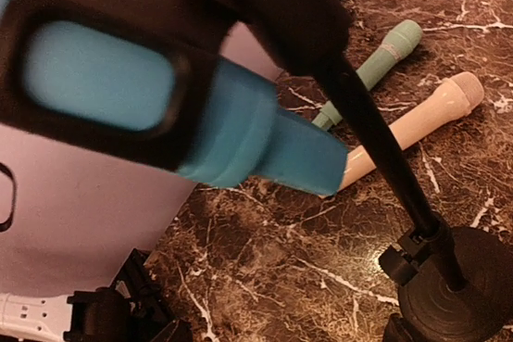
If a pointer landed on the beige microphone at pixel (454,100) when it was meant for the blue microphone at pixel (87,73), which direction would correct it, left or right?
left
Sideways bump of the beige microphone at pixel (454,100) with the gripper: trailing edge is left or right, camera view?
left
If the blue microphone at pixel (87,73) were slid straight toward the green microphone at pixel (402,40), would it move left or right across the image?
right
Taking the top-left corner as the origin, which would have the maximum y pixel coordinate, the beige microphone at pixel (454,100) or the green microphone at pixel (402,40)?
the beige microphone
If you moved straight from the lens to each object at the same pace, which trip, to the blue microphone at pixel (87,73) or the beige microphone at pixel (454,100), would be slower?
the beige microphone
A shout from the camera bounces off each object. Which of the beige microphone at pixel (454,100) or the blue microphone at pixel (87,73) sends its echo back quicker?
the blue microphone
